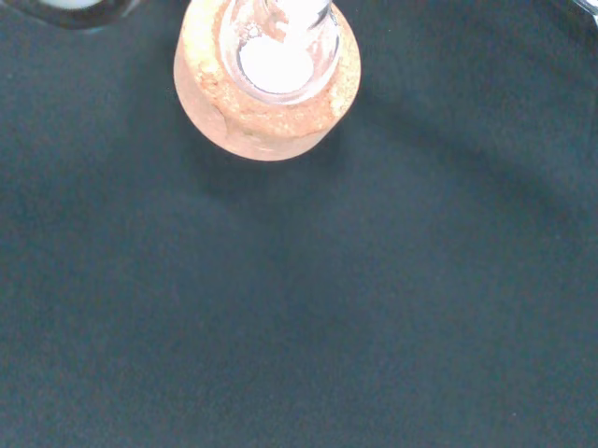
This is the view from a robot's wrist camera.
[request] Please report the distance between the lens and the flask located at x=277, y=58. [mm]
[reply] 233
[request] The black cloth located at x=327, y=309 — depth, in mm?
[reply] 252
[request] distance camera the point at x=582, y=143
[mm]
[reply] 334
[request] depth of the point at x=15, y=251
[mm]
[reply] 214
